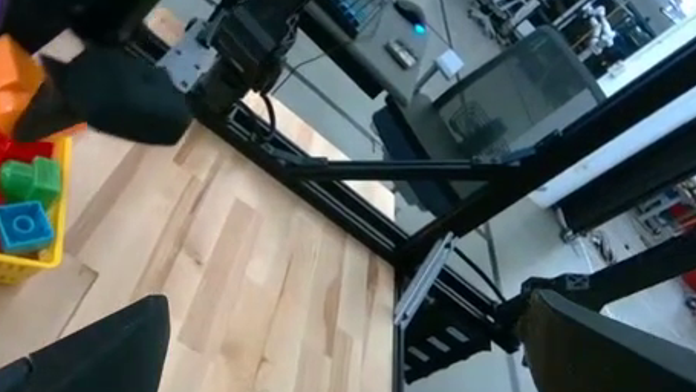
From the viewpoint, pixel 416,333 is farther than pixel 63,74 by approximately 0.586 m.
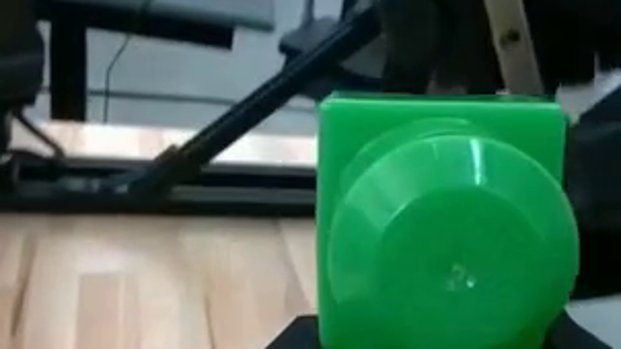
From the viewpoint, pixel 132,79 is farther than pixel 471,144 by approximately 2.668 m.
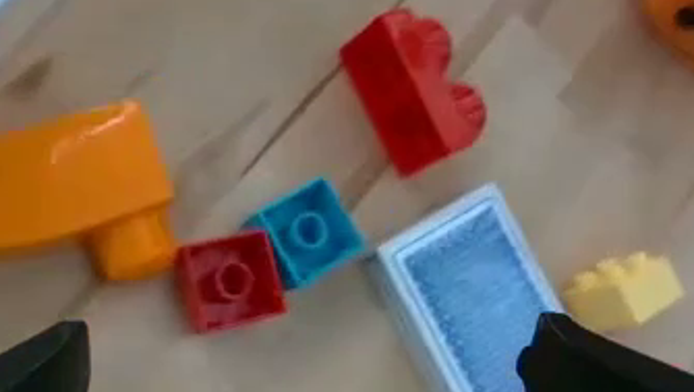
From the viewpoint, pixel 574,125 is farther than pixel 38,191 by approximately 0.149 m.
